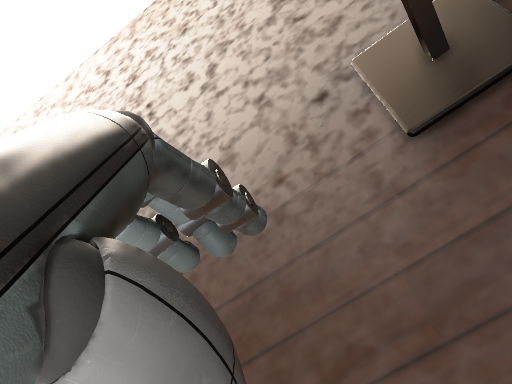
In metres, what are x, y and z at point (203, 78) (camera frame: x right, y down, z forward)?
(-0.165, -0.356, 1.517)

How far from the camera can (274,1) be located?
4.975 ft

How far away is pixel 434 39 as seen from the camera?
959mm

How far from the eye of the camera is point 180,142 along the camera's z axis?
55.33 inches

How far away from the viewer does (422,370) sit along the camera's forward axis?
72.8 centimetres

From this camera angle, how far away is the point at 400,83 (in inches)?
39.89

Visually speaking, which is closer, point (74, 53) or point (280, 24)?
point (280, 24)

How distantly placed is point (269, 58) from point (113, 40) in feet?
3.348

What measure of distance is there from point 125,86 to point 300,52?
78.3 centimetres

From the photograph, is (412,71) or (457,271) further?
(412,71)

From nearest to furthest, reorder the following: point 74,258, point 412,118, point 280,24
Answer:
point 74,258
point 412,118
point 280,24

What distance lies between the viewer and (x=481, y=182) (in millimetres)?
829

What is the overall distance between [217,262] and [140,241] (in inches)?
34.25

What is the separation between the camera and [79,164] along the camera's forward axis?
0.335ft

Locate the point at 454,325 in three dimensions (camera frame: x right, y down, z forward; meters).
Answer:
(0.302, 0.203, 0.736)

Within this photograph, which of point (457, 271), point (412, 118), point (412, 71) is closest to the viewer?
point (457, 271)

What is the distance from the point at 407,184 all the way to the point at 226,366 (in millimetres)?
861

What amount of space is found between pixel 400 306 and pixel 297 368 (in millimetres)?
209

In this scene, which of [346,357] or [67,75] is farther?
[67,75]

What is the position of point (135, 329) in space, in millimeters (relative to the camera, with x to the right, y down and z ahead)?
(-21, 24, 85)

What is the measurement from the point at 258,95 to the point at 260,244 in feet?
1.526

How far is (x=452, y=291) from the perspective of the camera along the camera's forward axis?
763mm

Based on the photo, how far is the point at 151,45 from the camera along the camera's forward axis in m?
1.857
